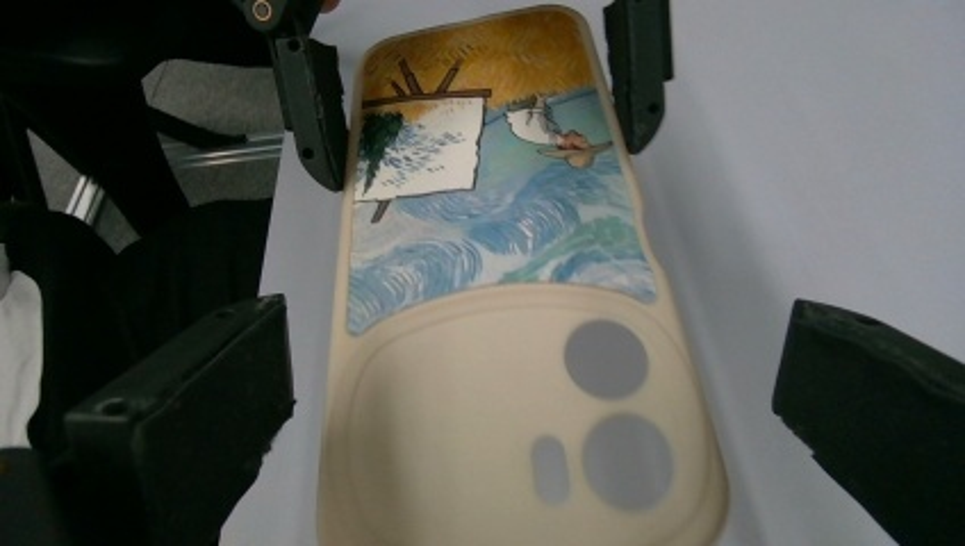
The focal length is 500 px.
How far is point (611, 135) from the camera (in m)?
0.140
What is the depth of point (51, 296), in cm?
29.0
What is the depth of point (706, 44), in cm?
34.7
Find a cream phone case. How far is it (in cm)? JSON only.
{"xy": [520, 431], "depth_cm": 10.4}
